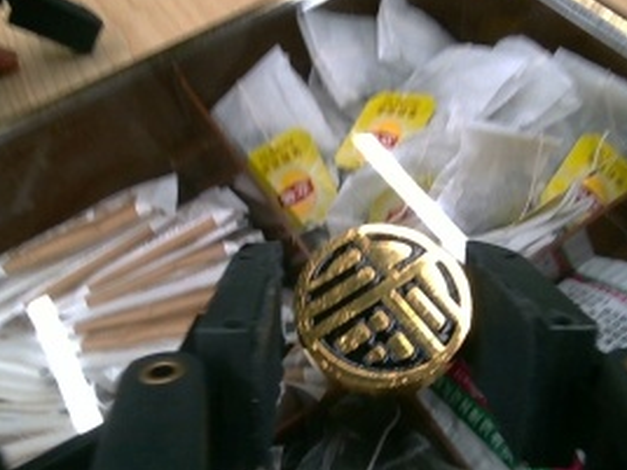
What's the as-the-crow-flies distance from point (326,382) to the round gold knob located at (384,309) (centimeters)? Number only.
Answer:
3.6
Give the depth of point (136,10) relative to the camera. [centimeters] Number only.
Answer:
29.8
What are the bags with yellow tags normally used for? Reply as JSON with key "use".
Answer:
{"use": "brewing tea"}
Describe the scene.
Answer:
A dark divided box is seen from above, sitting on a light wooden surface. One compartment holds pale bags with yellow tags, another holds thin wrapped sticks or packets in brown and white, and others are partly hidden. Dark gripper jaws are in the foreground, around a round, patterned gold piece.
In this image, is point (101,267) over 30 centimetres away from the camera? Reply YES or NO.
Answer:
NO
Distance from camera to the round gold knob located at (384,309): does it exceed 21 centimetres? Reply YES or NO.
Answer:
NO
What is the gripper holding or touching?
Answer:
It appears to have a round gold knob with a raised geometric pattern between its dark jaws.
